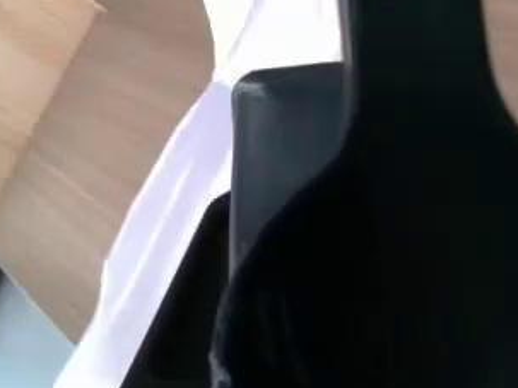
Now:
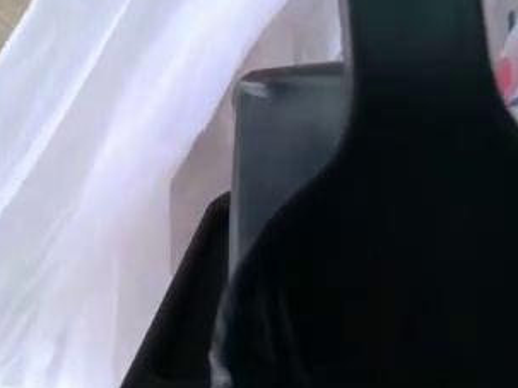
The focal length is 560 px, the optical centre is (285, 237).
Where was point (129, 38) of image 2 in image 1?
[156, 234]
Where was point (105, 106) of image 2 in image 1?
[146, 267]
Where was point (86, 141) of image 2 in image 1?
[139, 283]
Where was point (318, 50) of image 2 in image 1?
hidden
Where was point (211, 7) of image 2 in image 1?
[195, 211]
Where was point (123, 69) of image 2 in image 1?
[154, 249]
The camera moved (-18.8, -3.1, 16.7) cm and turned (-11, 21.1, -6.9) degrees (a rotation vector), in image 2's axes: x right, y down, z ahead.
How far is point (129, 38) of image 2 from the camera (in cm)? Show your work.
In image 1: (156, 234)
Lens distortion: small
Without the rotation = (156, 234) rotated by (11, -21.1, 6.9) degrees = (-92, 80)
Parallax in x = -92 - 129 = -221 px
Pixels from centre = -92 - 285 = -377 px
Depth = (focal length × move right - pixels from centre × move ahead) / parallax = (560 × (-18.8) - (-377) × 16.7) / (-221) = (-10528 - (-6295.9)) / (-221) = -4232.1 / (-221) = 19.1 cm
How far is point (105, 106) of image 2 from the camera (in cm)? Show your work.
In image 1: (146, 267)
Lens distortion: small
Without the rotation = (146, 267) rotated by (11, -21.1, 6.9) degrees = (-108, 119)
Parallax in x = -108 - 105 = -213 px
Pixels from centre = -108 - 285 = -393 px
Depth = (focal length × move right - pixels from centre × move ahead) / parallax = (560 × (-18.8) - (-393) × 16.7) / (-213) = (-10528 - (-6563.1)) / (-213) = -3964.9 / (-213) = 18.6 cm
